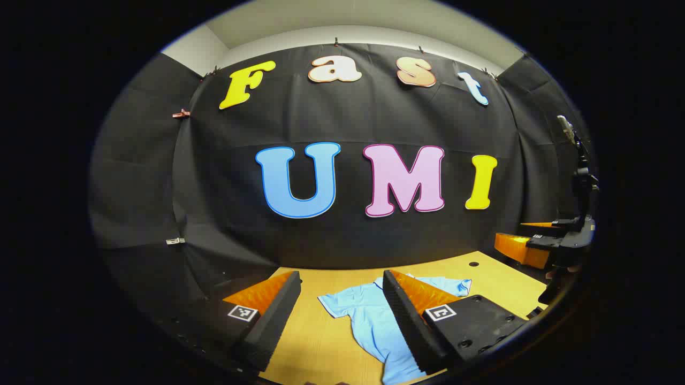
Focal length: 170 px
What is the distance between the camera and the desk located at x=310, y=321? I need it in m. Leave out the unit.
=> 0.380
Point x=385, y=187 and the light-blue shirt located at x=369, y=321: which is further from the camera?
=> point x=385, y=187
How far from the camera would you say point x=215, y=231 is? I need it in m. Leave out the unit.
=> 0.629
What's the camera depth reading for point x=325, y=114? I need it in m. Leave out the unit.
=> 0.622
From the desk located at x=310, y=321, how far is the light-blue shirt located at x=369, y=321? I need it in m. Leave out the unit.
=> 0.176
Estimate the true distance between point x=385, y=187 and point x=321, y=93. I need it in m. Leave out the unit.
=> 0.540
